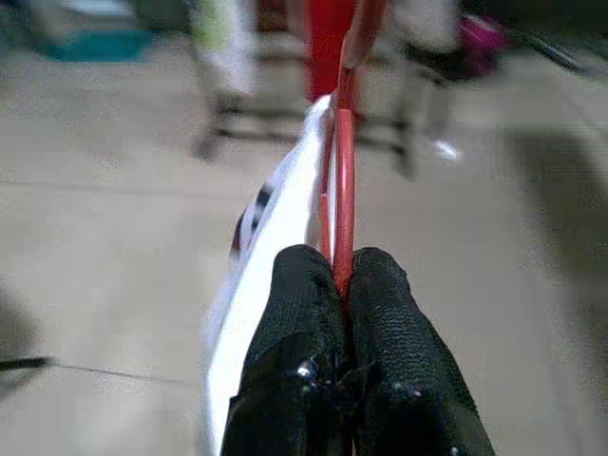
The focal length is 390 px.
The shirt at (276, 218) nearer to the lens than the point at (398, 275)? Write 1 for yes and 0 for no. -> 0
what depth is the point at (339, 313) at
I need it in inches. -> Estimated at 2.8 in.
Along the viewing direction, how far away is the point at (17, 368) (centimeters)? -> 83.4 cm or so.
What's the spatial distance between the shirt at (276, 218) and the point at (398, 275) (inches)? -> Just about 2.7 in.
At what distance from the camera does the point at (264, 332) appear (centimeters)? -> Somewhere near 6.5 cm.
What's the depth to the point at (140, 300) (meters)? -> The camera is 0.916 m from the point at (140, 300).
